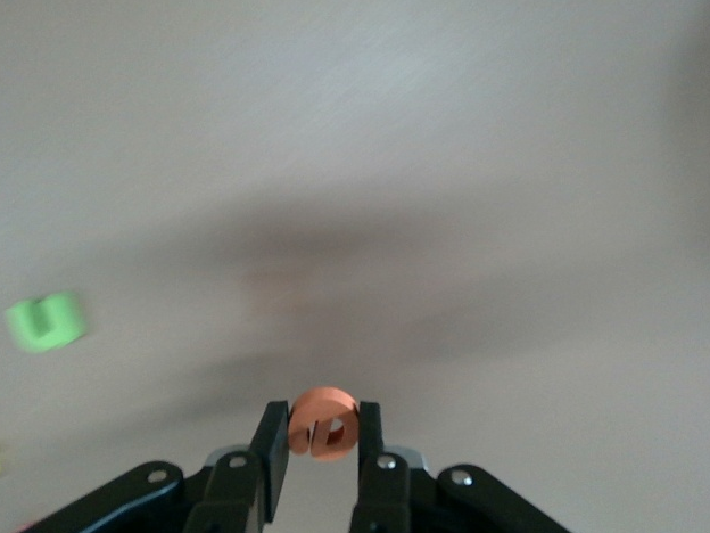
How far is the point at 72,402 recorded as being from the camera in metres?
0.214

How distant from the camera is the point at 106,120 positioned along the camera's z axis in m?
0.187

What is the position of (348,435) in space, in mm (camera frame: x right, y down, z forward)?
(-2, 60, 155)

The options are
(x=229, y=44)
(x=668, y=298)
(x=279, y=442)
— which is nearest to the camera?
(x=279, y=442)

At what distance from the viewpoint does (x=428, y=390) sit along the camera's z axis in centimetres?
21.8

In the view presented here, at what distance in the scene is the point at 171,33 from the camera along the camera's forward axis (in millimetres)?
180

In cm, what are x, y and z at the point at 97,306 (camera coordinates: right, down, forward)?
(-12.1, 1.9, 20.4)

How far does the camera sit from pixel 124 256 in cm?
20.0

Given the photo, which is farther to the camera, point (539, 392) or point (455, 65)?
point (539, 392)

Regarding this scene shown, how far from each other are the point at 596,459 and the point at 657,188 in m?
0.140

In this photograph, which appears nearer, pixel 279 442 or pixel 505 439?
pixel 279 442

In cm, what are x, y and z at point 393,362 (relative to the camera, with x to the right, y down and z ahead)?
(1.8, 4.7, 21.4)

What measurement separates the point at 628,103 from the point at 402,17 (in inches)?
4.14

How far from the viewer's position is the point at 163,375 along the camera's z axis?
21.3 centimetres

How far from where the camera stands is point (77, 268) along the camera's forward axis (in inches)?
7.87

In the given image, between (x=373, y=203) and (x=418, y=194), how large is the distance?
2.0cm

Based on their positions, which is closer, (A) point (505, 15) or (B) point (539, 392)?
(A) point (505, 15)

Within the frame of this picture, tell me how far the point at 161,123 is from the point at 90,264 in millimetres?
72

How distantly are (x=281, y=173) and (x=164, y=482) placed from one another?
0.128 metres

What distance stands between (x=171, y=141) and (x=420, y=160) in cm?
10.8

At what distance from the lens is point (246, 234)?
19.9 centimetres

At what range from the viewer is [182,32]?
0.180m

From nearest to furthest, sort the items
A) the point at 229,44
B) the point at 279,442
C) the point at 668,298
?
the point at 279,442 < the point at 229,44 < the point at 668,298
